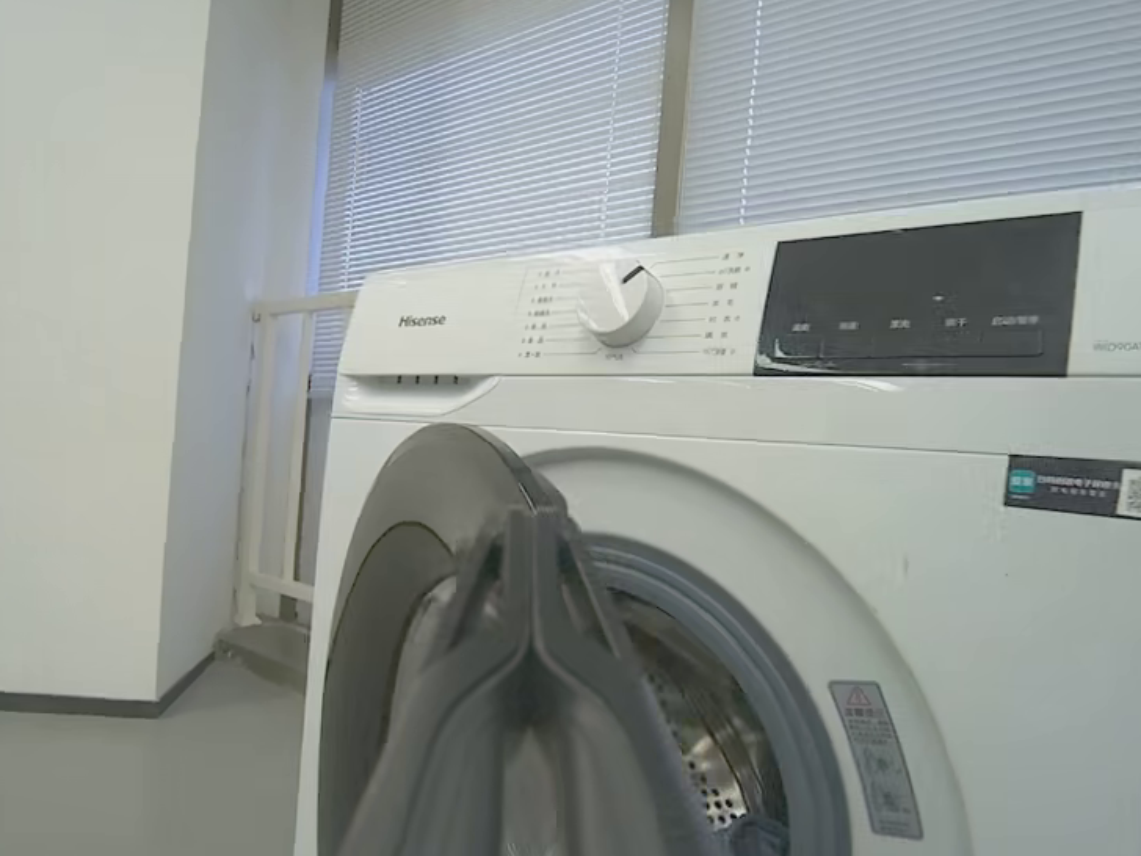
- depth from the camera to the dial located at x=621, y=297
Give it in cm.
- 48.8 centimeters
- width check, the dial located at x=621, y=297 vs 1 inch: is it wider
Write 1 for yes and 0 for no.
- 1
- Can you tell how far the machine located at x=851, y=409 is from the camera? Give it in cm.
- 39.7 centimeters
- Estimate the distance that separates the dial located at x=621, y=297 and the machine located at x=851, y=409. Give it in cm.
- 15.5 centimeters
